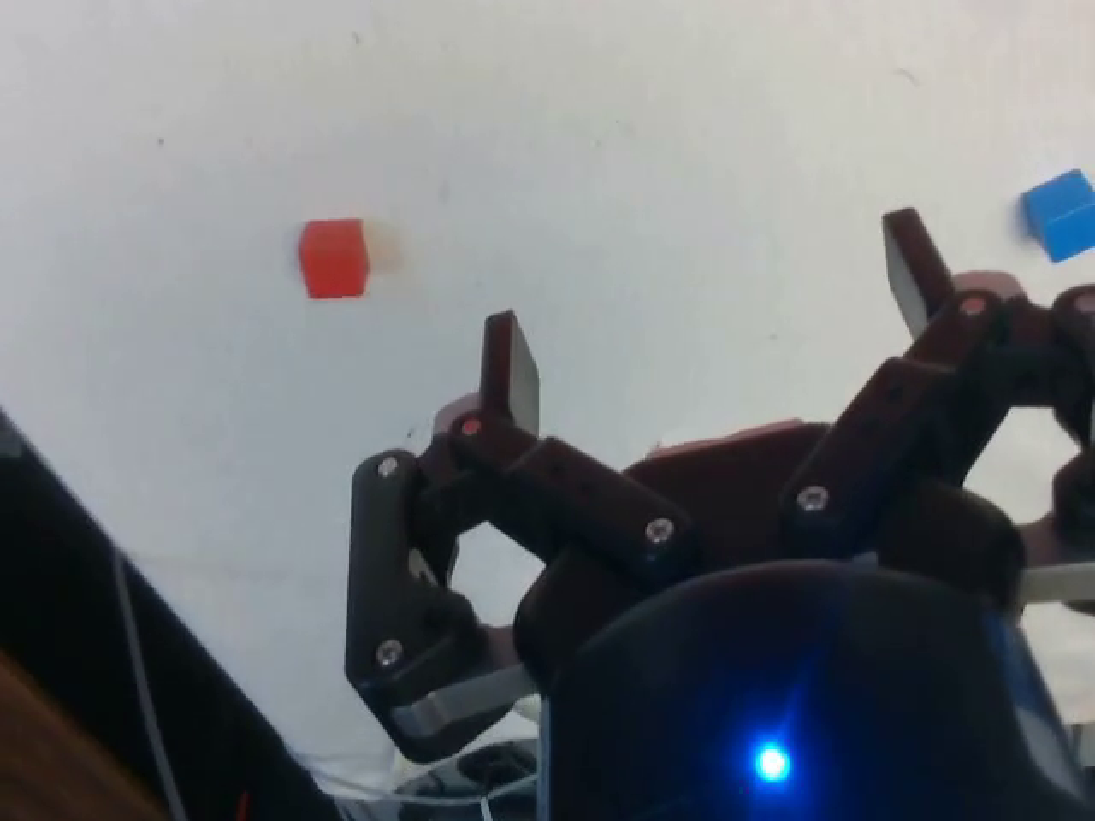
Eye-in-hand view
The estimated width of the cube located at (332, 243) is 3.3 centimetres.
